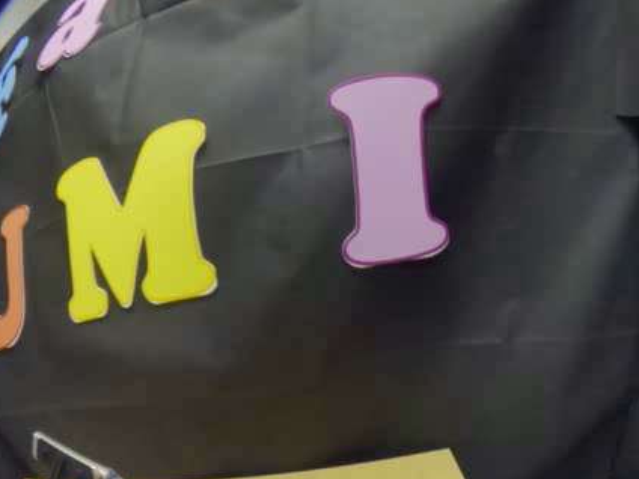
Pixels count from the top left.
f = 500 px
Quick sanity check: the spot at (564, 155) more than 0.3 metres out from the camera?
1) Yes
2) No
1)
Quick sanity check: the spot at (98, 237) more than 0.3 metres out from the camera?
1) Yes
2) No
1)
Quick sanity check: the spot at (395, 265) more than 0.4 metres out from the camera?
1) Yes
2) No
1)
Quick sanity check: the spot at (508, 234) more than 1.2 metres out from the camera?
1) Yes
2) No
2)
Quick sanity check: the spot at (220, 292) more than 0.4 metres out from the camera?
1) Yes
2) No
1)
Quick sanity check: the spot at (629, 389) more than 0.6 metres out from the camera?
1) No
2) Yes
2)
